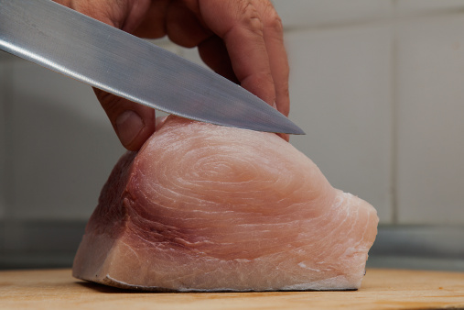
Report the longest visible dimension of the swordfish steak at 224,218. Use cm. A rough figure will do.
16 cm
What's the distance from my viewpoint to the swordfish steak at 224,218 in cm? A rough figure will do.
50 cm
